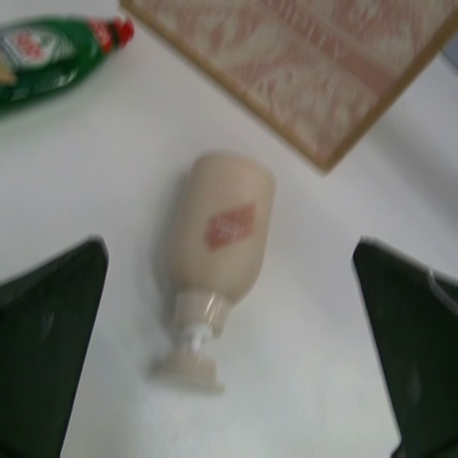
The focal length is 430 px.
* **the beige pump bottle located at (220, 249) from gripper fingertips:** 21.0 cm.
